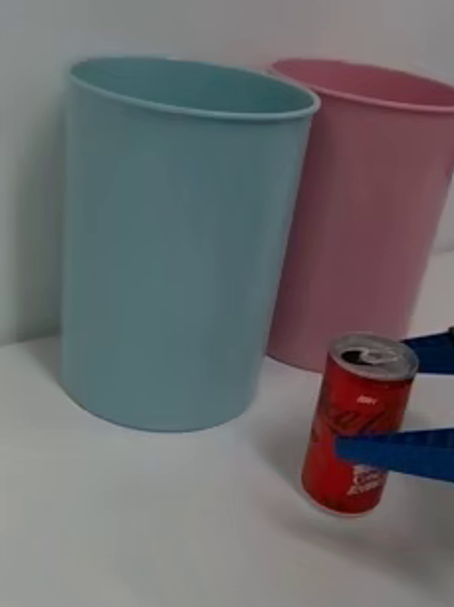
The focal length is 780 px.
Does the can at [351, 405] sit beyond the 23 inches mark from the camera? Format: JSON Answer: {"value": false}
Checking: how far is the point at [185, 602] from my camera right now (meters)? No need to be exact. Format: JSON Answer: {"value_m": 0.38}
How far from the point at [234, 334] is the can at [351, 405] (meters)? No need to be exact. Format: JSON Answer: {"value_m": 0.11}
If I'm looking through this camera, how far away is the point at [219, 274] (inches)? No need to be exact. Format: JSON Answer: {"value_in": 18}
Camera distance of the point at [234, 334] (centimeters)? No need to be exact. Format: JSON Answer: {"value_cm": 49}
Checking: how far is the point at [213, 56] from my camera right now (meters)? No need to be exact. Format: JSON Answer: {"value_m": 0.59}
